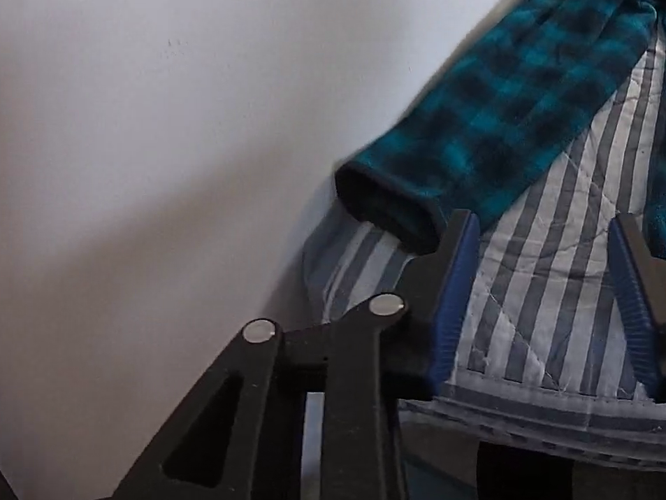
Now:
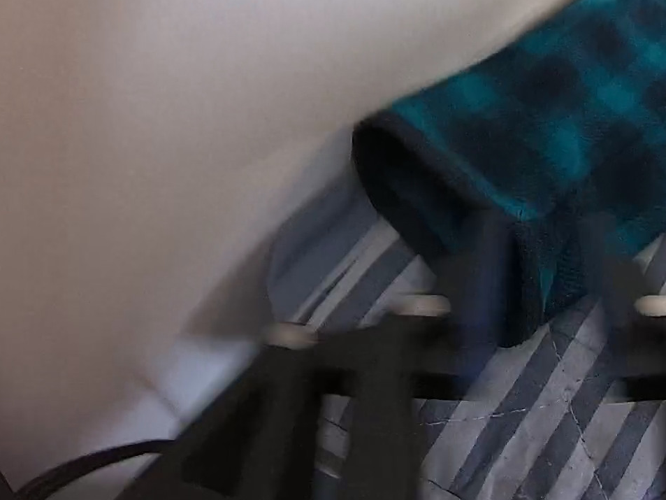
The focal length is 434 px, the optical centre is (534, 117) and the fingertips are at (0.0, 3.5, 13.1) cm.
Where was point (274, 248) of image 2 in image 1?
[305, 256]
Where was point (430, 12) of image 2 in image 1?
[358, 100]
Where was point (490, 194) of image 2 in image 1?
[413, 190]
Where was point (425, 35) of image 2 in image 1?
[359, 114]
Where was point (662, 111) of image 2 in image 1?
[515, 121]
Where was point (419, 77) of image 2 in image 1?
[363, 138]
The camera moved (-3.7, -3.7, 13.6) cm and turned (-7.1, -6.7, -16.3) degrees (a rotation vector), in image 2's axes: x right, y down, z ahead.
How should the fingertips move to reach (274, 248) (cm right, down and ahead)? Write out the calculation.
Match in image 1: (305, 256)
Lens distortion: too large to triangulate
Estimated depth: about 15.0 cm
Right of the camera: about -10.7 cm
Down from the camera: about 5.4 cm
From the fingertips = (right, down, depth) - fingertips = (-10.7, 5.4, 15.0) - (0.0, 3.5, 13.1) = (-10.7, 1.9, 1.9) cm
If I closed now, would that point be between the fingertips? no
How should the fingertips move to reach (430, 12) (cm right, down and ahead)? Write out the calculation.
Match in image 1: (358, 100)
Lens distortion: small
Corrected for the turn = (358, 100) rotated by (7.1, 6.7, 16.3) degrees = (430, 7)
Disparity in y = 7 - 12 = -5 px, too small to triangulate
Estimated depth: about 16.7 cm
Right of the camera: about -4.2 cm
Down from the camera: about -4.2 cm
From the fingertips = (right, down, depth) - fingertips = (-4.2, -4.2, 16.7) - (0.0, 3.5, 13.1) = (-4.2, -7.7, 3.6) cm
If I closed now, would that point be between the fingertips? no
